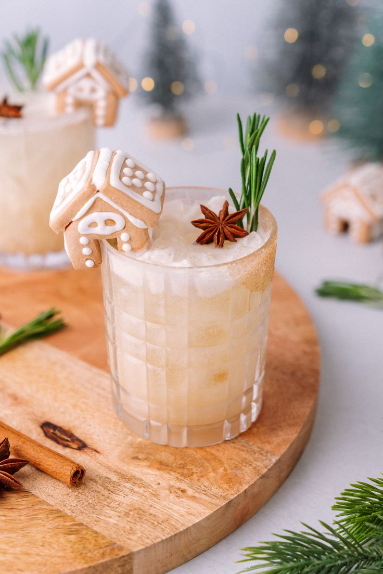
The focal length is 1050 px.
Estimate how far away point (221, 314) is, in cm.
52.7
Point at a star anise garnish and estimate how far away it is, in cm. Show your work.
Pixel: (219, 226)
Edges: (194, 227), (243, 216)
Size in pixels = sqrt((243 - 194)**2 + (227 - 216)**2) = 50 px
Physical size ~ 2.5 cm
Distance = focal length * physical size / size in pixels = 1050 * 2.5 / 50 = 52.5 cm
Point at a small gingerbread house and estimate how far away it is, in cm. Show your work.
Pixel: (106, 206)
Edges: (65, 245), (147, 168)
Size in pixels = sqrt((147 - 65)**2 + (245 - 168)**2) = 112 px
Physical size ~ 5.5 cm
Distance = focal length * physical size / size in pixels = 1050 * 5.5 / 112 = 51.6 cm
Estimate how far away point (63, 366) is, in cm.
62.8
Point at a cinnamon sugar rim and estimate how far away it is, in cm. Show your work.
Pixel: (209, 266)
Edges: (107, 249), (276, 227)
Size in pixels = sqrt((276 - 107)**2 + (249 - 227)**2) = 170 px
Physical size ~ 8.7 cm
Distance = focal length * physical size / size in pixels = 1050 * 8.7 / 170 = 53.7 cm
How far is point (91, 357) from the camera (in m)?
0.636
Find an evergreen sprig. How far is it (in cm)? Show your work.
Pixel: (253, 168)
Edges: (249, 231), (255, 113)
Size in pixels = sqrt((255 - 249)**2 + (231 - 113)**2) = 118 px
Physical size ~ 6.2 cm
Distance = focal length * physical size / size in pixels = 1050 * 6.2 / 118 = 55.2 cm
